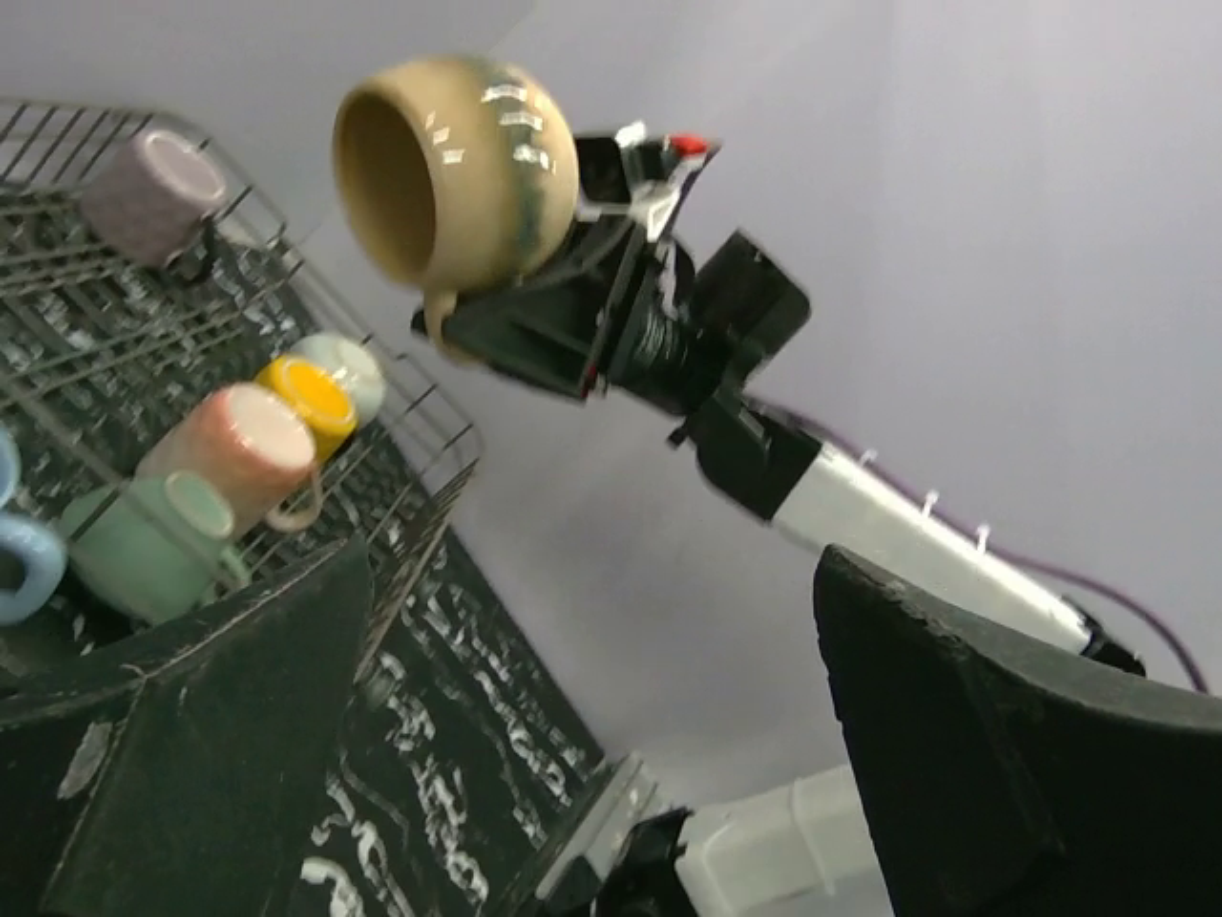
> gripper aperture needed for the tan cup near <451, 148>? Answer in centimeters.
10.9 cm
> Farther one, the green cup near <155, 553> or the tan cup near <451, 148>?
the green cup
